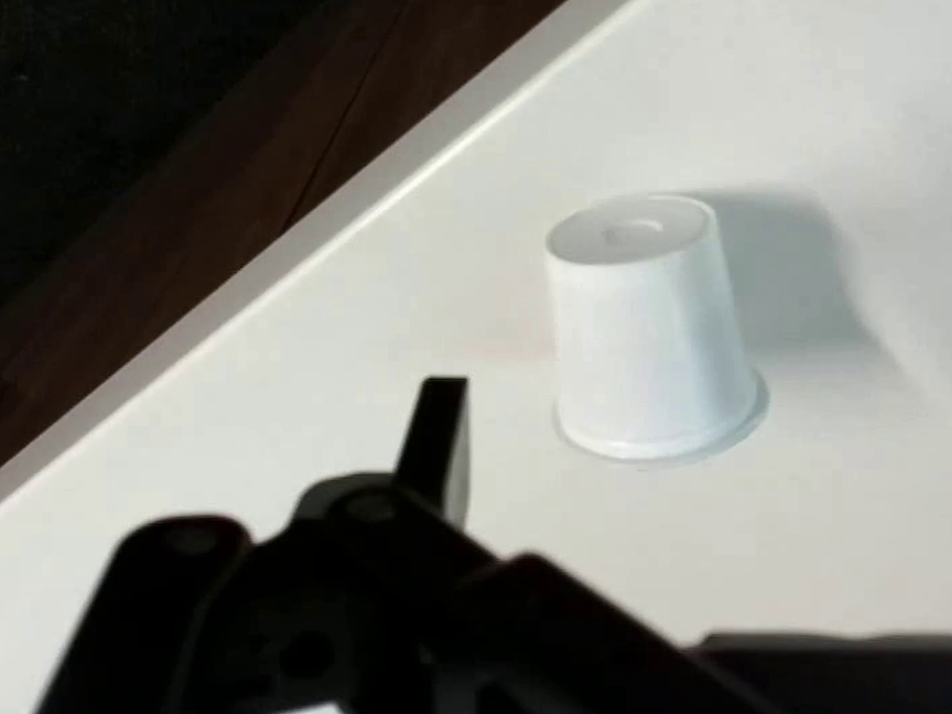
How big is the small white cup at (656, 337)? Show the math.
Actual size ≈ 5.9 cm
Opposite edges: (648, 196), (663, 458)
Size in the image = √((663 − 648)² + (458 − 196)²) = 262 px
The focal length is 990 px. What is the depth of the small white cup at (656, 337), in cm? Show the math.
Distance = focal length × actual size / size in the image = 990 × 5.9 / 262 = 22.3 cm
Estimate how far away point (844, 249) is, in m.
0.236
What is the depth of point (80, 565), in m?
0.321
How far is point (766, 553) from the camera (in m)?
0.301
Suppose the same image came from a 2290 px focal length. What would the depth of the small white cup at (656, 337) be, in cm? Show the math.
Distance = focal length × actual size / size in the image = 2290 × 5.9 / 262 = 51.6 cm
